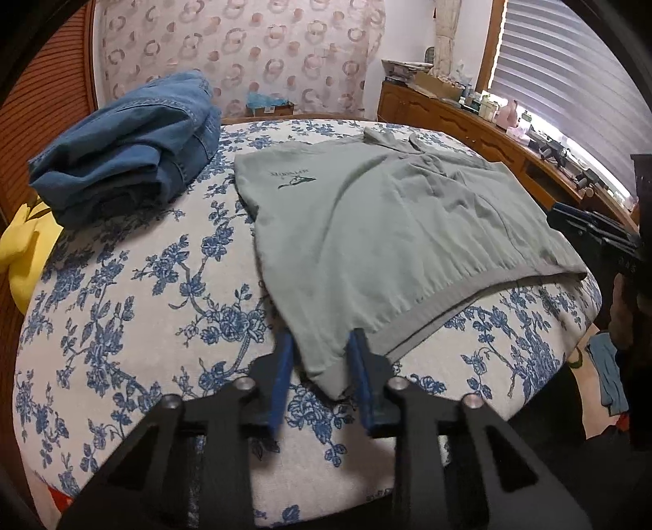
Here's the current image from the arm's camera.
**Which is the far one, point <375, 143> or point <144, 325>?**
That's point <375, 143>.

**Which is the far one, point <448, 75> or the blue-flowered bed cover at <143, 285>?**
That's point <448, 75>.

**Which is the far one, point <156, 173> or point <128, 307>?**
That's point <156, 173>.

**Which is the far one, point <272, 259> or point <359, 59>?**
That's point <359, 59>.

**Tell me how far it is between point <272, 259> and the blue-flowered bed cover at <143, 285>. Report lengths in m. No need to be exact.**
Looks like 0.09 m.

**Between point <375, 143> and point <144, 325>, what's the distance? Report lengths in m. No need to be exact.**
Roughly 0.34 m in a straight line.

